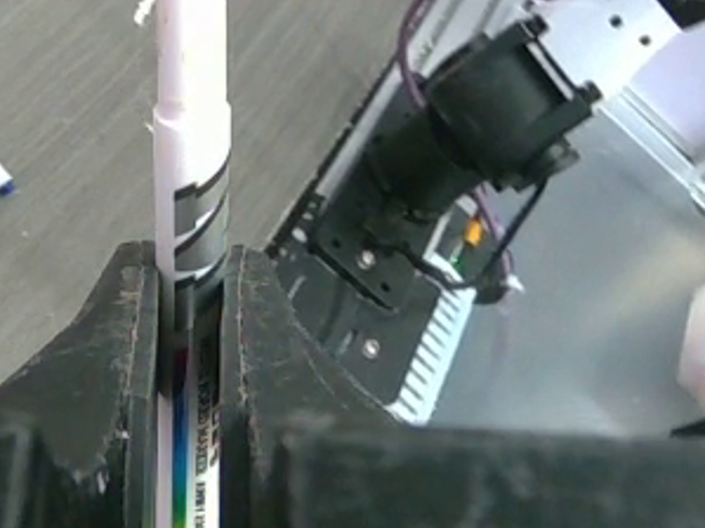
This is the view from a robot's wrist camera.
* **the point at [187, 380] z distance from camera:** 0.127m
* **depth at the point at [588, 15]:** 0.510m
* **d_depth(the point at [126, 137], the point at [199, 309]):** 0.389m
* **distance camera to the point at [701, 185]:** 0.890m
